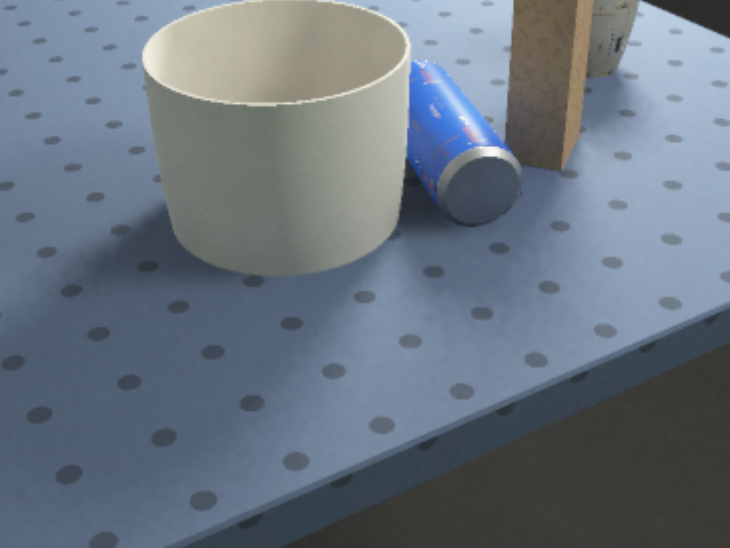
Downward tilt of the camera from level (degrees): 35
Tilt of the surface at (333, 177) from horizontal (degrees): 88
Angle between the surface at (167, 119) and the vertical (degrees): 1
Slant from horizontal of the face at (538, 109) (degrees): 90
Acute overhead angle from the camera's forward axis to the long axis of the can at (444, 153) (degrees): 15
